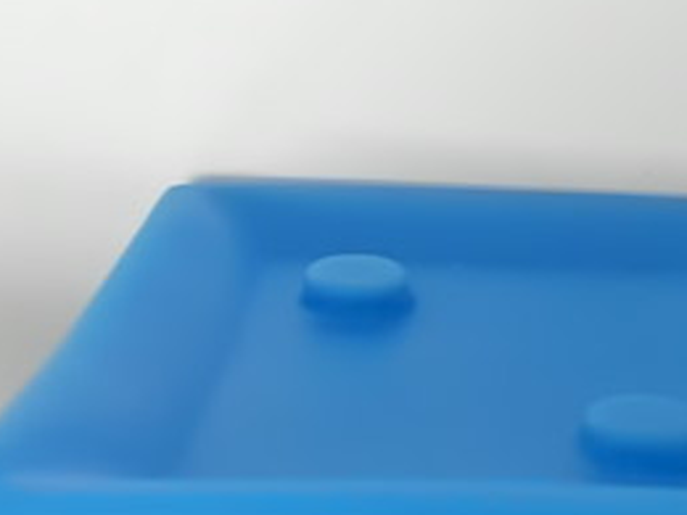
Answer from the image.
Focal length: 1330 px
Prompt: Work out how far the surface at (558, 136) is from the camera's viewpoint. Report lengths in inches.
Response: 4.3

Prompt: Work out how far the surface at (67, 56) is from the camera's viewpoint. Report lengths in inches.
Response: 4.4

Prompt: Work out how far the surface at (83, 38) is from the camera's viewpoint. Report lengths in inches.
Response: 4.4

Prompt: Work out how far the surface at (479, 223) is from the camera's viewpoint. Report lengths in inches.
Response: 3.8

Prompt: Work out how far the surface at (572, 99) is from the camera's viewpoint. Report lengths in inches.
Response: 4.3

